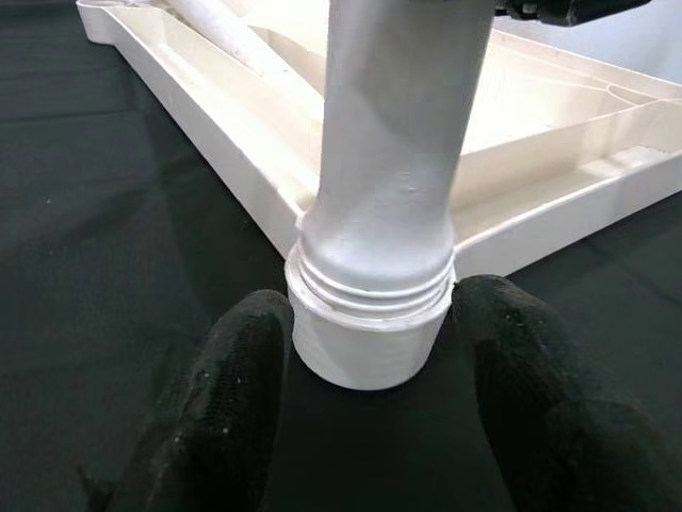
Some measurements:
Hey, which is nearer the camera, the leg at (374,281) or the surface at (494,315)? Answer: The surface at (494,315)
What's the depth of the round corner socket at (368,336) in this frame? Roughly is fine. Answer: 14 centimetres
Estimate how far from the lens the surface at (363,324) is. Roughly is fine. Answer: 14 centimetres
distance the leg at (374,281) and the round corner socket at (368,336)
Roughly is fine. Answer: 2 centimetres
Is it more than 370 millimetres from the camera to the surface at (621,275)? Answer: No
